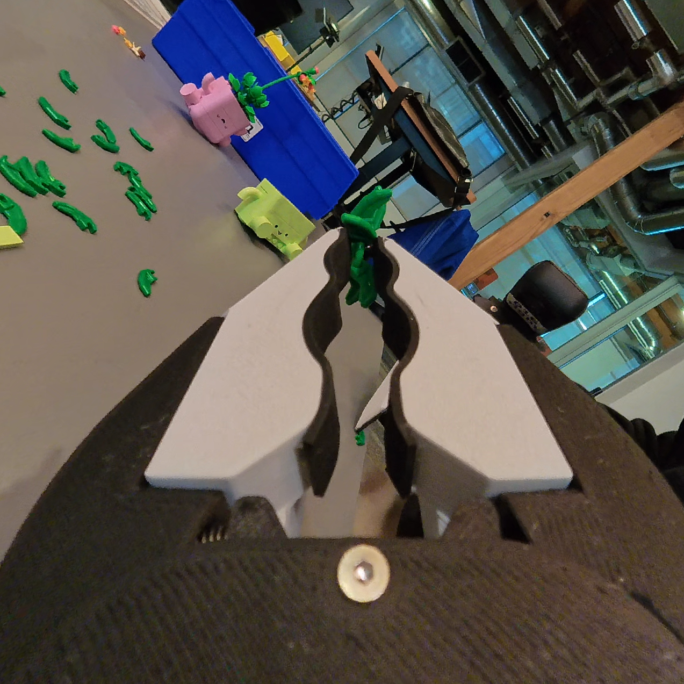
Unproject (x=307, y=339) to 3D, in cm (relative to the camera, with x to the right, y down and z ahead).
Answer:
(-0.7, -0.2, 9.2)

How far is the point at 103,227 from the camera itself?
0.215 metres

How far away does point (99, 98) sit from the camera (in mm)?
289

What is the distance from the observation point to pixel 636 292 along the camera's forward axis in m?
4.712

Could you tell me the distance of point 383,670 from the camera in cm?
4.8

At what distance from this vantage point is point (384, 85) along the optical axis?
1.660 meters

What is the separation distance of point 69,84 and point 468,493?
0.323 m

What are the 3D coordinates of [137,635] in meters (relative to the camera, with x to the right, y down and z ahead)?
(-0.021, 0.030, 0.052)

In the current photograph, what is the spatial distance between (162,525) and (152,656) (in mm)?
17

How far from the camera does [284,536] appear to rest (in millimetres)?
67

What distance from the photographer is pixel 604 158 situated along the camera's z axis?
259.3cm

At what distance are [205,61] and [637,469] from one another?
0.578 m

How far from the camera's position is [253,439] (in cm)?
7.4

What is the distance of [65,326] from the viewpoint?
16.4 cm

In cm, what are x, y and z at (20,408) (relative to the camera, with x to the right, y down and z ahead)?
(-9.2, 1.7, 13.6)
